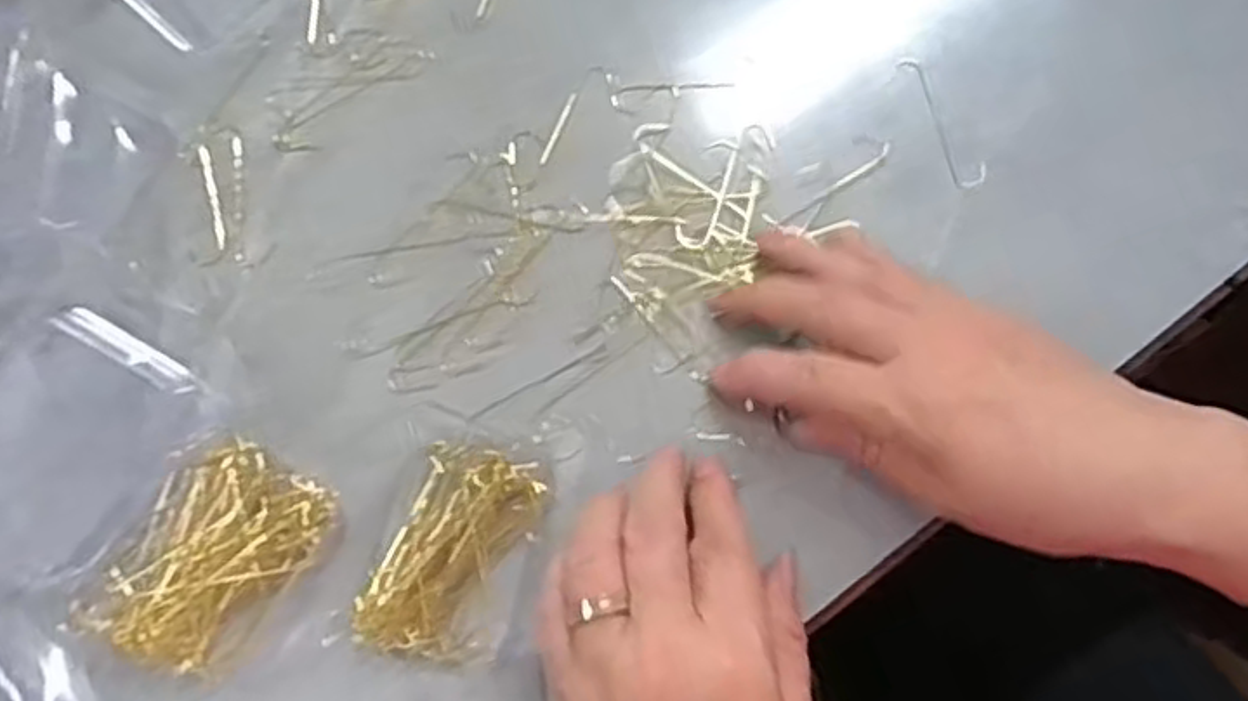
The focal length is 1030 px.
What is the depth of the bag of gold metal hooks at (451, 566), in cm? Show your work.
Endpoints: (503, 449), (398, 657)
Real size ≈ 7.8 cm
Apparent size = sqrt((503 - 398)^2 + (657 - 449)^2) = 233 px
Depth = focal length * real size / apparent size = 1030 * 7.8 / 233 = 34.5 cm
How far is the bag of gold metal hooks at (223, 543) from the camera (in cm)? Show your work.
Endpoints: (280, 461), (140, 664)
Real size ≈ 8.1 cm
Apparent size = sqrt((280 - 140)^2 + (664 - 461)^2) = 247 px
Depth = focal length * real size / apparent size = 1030 * 8.1 / 247 = 33.8 cm
